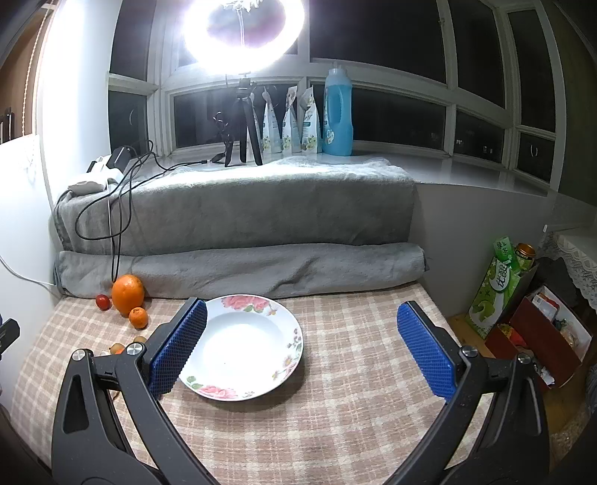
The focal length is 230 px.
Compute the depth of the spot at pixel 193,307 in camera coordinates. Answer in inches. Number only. 3.7
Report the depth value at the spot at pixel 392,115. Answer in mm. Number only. 1041
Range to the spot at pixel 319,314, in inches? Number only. 14.1
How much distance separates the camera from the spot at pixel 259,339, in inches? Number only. 11.9
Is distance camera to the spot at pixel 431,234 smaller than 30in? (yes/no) yes
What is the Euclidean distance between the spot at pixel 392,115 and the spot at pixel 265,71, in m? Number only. 0.691
